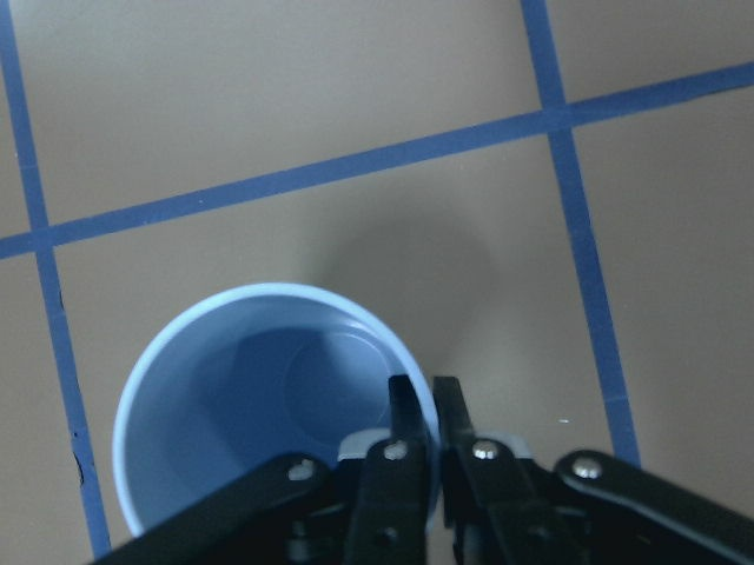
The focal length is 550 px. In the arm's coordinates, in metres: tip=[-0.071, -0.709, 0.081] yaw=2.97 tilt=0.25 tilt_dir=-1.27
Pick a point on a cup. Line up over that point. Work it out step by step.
Cup: pixel (271, 370)
Spot straight below the gripper: (426, 414)
Offset right in the image ≈ -0.063 m
Offset up in the image ≈ 0.005 m
Image right, in the arm's axes = (cos(yaw), sin(yaw)) = (cos(2.97), sin(2.97)) = (-0.985, 0.171)
Image up, in the arm's axes = (-sin(yaw), cos(yaw)) = (-0.171, -0.985)
Move = offset right × image right + offset up × image up = -0.063 × (-0.985, 0.171) + 0.005 × (-0.171, -0.985) = (0.061, -0.016) m
Goal = tip + move = (-0.071, -0.709) + (0.061, -0.016) = (-0.010, -0.725) m
Distance to move = √(0.061² + (-0.016)²) = 0.063 m
Lined up already (within 0.02 m)? 0.063 ≥ 0.02, so no
